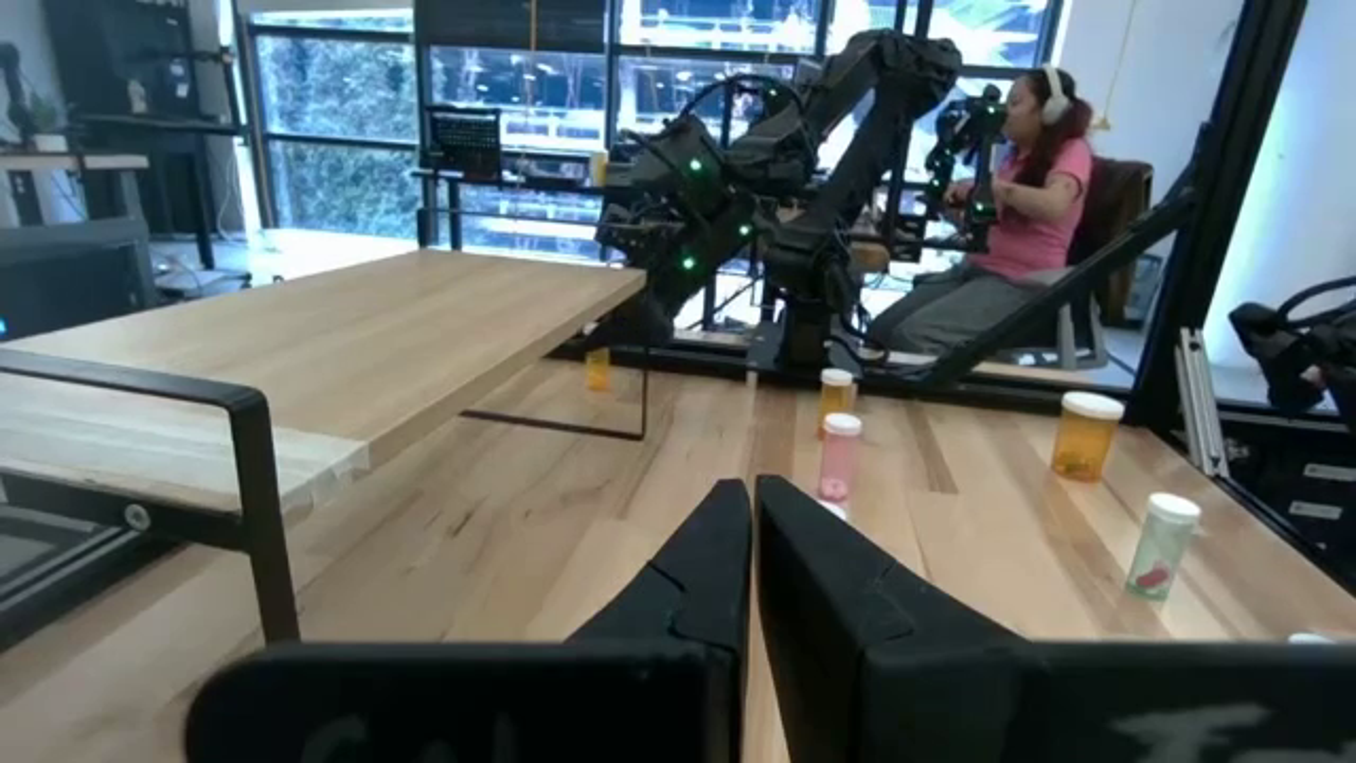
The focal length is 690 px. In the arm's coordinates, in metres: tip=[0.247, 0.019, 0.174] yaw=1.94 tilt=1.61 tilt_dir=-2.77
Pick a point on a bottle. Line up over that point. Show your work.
Bottle: pixel (844, 473)
Spot straight below the gripper: below the picture
Offset right in the picture ≈ 0.122 m
Offset up in the picture ≈ 0.372 m
Picture right, in the arm's axes = (cos(yaw), sin(yaw)) = (cos(1.94), sin(1.94)) = (-0.361, 0.933)
Picture up, in the arm's axes = (-sin(yaw), cos(yaw)) = (-0.933, -0.361)
Move = offset right × picture right + offset up × picture up = 0.122 × (-0.361, 0.933) + 0.372 × (-0.933, -0.361) = (-0.391, -0.020) m
Target = tip + move = (0.247, 0.019) + (-0.391, -0.020) = (-0.144, -0.001) m
Length of the move = √((-0.391)² + (-0.020)²) = 0.392 m
Lined up already (within 0.02 m)? 0.392 ≥ 0.02, so no
